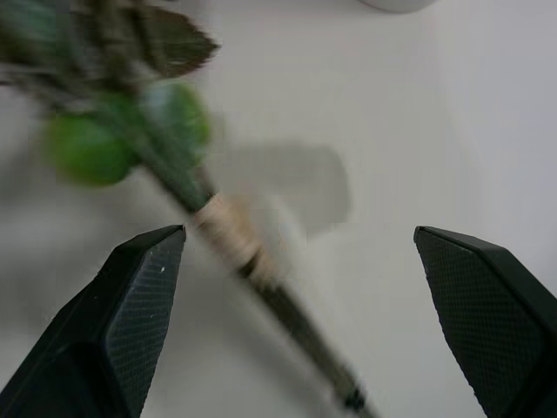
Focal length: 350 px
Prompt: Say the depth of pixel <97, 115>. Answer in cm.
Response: About 9.7cm.

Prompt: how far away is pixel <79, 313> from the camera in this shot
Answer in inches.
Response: About 2.4in.

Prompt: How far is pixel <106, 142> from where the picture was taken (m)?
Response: About 0.099m.

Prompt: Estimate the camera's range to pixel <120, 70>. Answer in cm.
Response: About 9.5cm.

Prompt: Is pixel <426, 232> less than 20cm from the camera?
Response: Yep.

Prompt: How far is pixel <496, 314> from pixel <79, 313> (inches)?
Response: About 3.2in.

